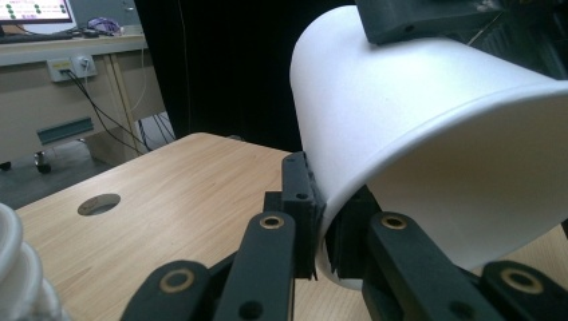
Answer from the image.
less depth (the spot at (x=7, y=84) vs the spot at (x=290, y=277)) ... The spot at (x=290, y=277).
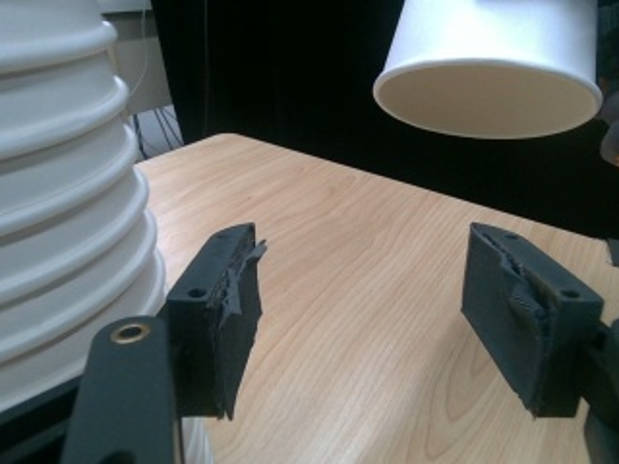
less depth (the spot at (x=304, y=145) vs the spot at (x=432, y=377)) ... The spot at (x=432, y=377).
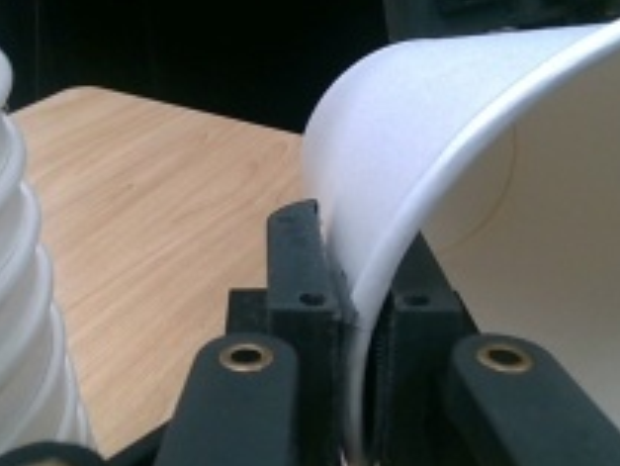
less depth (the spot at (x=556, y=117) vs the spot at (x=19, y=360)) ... The spot at (x=19, y=360).
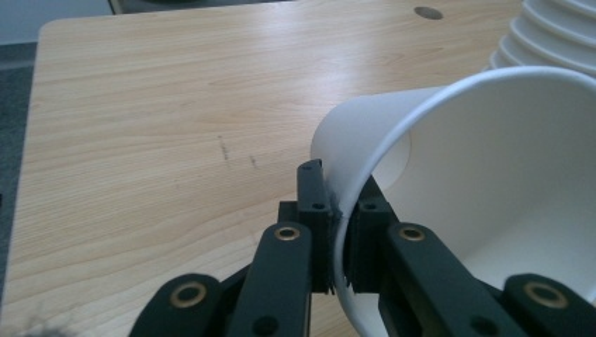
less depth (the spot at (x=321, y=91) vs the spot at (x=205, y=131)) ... The spot at (x=205, y=131).
